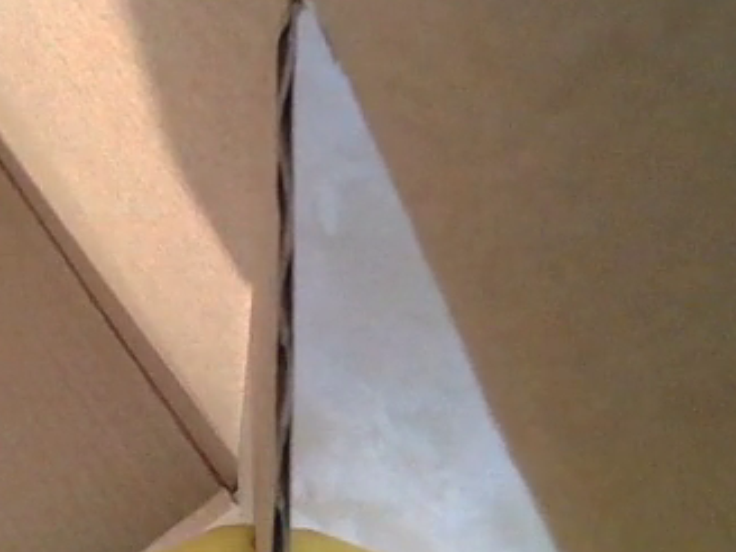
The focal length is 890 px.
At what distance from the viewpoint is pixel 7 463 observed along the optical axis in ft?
0.807

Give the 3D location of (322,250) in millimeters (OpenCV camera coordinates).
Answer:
(-15, -8, 278)

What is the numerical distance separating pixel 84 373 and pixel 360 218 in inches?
3.85

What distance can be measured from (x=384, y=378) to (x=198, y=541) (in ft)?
0.608

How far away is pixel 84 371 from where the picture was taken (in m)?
0.256

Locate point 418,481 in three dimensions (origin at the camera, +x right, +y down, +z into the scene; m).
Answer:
(0.014, 0.060, 0.264)

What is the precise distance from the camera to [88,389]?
25.5 cm

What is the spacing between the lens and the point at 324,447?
0.261 metres

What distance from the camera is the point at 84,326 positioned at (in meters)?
0.259

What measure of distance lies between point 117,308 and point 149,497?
55mm

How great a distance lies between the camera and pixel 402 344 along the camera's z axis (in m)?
0.274

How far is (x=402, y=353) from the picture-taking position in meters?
0.273

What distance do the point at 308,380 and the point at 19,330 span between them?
0.291 ft

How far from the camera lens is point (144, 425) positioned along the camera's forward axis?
25.5cm

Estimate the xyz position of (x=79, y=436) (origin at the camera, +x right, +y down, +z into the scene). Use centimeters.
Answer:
(-8.4, 4.7, 25.1)

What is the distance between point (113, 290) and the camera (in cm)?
25.3
